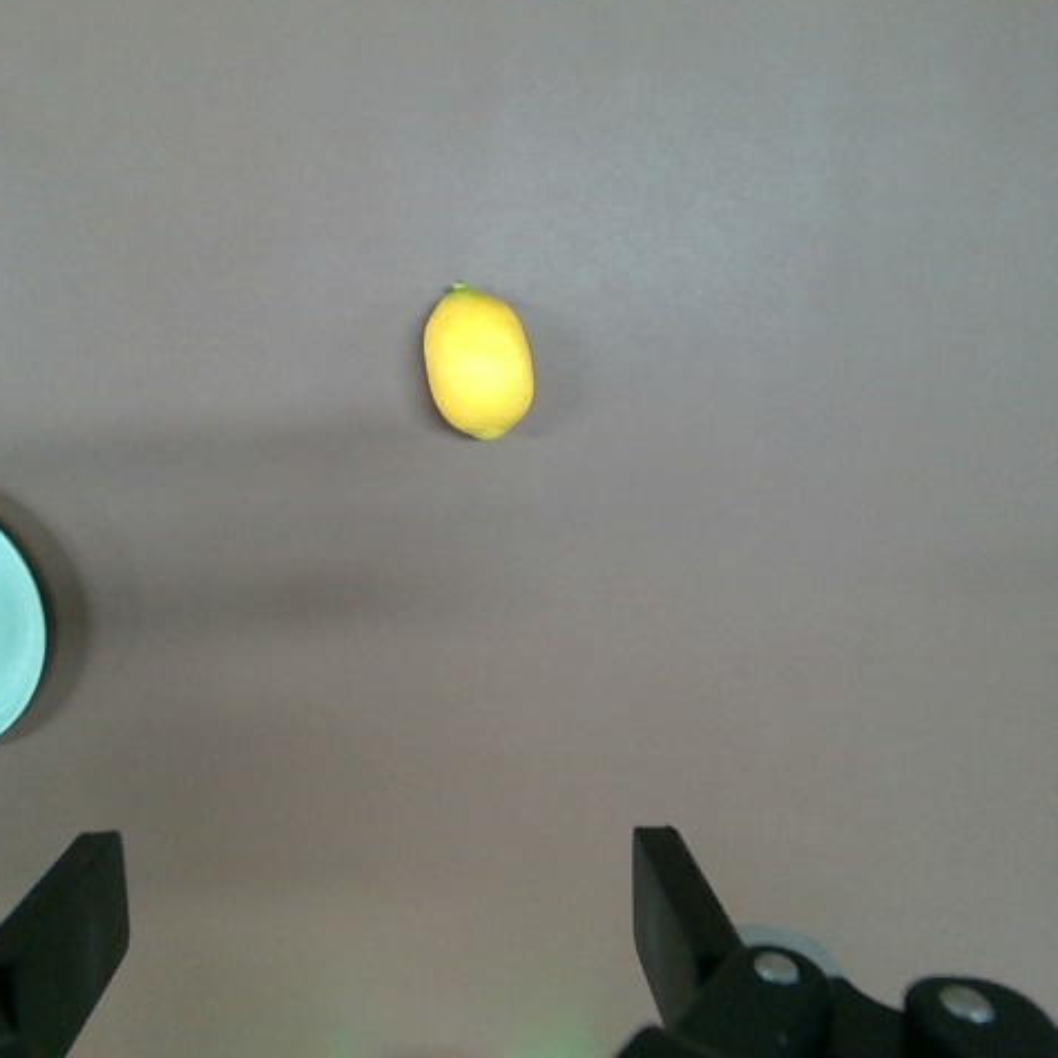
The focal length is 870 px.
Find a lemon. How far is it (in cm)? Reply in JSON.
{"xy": [474, 342], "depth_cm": 48.0}
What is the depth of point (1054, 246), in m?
0.508
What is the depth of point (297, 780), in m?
0.604
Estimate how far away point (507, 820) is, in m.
0.607
